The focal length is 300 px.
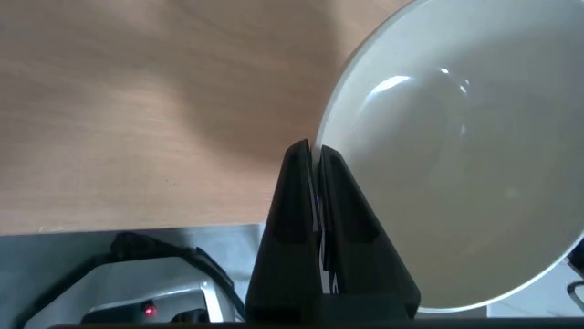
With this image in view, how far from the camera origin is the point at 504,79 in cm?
16.7

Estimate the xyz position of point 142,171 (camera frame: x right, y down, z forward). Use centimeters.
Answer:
(-6.4, 0.1, 12.9)

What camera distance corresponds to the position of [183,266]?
0.710 metres

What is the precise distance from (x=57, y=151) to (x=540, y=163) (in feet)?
0.810

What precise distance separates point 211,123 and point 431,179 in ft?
0.449

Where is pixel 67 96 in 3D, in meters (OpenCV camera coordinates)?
(-0.084, -0.028, 0.112)

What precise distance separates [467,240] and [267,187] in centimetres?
13.0

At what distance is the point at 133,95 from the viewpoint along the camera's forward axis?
0.127 meters

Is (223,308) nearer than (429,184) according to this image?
No

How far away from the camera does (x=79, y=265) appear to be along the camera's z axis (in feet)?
2.384

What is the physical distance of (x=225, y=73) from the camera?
155 mm

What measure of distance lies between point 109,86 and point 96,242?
805 millimetres

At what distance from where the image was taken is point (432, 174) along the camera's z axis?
186 millimetres

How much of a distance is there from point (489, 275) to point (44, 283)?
35.89 inches

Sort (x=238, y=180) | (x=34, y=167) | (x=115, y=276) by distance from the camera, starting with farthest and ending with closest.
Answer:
(x=115, y=276) → (x=238, y=180) → (x=34, y=167)

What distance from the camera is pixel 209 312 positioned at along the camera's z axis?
2.415 ft

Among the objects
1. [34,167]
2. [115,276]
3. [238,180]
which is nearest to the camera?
[34,167]

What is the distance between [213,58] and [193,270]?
67.2 centimetres

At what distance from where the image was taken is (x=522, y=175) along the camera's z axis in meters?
0.181

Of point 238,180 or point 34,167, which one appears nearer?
point 34,167

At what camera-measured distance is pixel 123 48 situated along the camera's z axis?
0.124 m

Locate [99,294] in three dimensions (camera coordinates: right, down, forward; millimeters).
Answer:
(-385, 254, 594)

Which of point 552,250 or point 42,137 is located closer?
point 42,137
